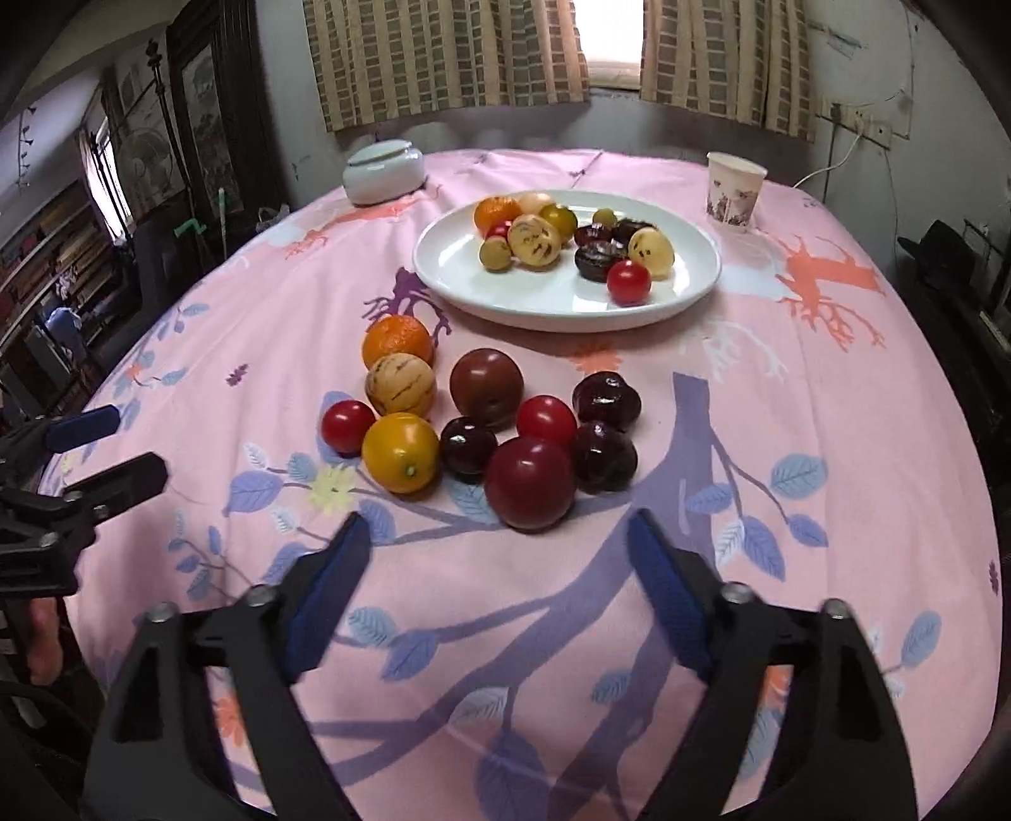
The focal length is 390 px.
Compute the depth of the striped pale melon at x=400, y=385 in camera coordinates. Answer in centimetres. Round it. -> Depth: 19 centimetres.
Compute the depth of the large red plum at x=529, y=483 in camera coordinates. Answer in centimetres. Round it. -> Depth: 15 centimetres.
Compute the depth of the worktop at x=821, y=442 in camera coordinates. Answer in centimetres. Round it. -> Depth: 17 centimetres.
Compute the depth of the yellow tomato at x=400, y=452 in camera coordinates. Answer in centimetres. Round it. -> Depth: 17 centimetres.
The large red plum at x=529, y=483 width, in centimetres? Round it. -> 4 centimetres or so.
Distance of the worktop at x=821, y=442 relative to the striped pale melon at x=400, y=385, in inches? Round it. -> approx 10 inches
